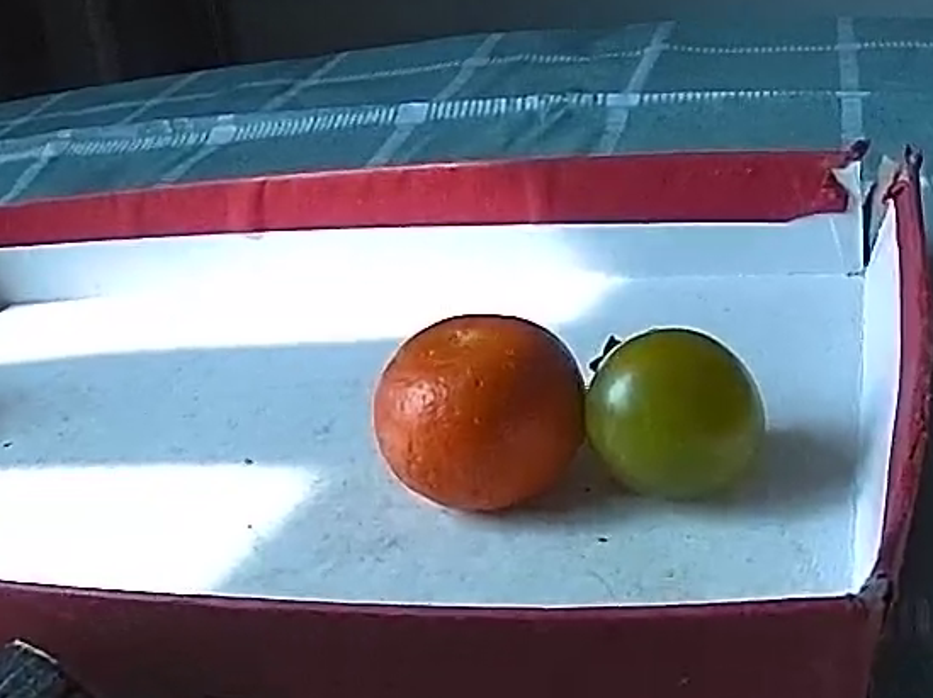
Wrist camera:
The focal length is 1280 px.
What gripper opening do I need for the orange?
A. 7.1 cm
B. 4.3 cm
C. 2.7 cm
B
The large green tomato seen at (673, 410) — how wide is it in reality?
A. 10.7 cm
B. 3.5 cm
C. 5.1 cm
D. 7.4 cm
B
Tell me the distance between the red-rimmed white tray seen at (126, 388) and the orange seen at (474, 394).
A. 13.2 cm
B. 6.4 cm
A
